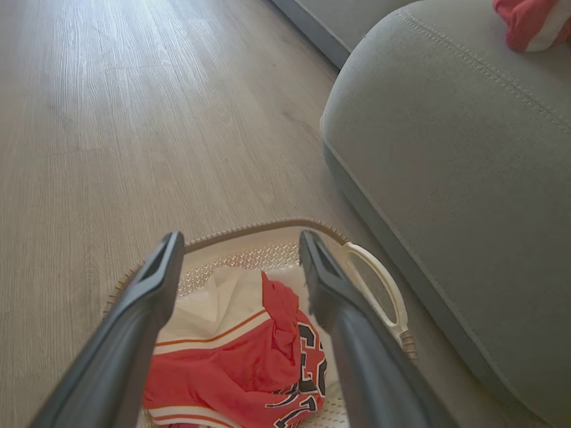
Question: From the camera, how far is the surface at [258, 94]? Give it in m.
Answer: 0.797 meters.

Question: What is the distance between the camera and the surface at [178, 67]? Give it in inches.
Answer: 31.5 inches.

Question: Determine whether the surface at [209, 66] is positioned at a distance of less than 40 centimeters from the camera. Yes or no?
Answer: No.

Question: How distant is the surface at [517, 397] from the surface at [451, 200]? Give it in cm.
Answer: 24.5 centimeters.

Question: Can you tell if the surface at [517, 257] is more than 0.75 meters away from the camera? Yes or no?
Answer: No.

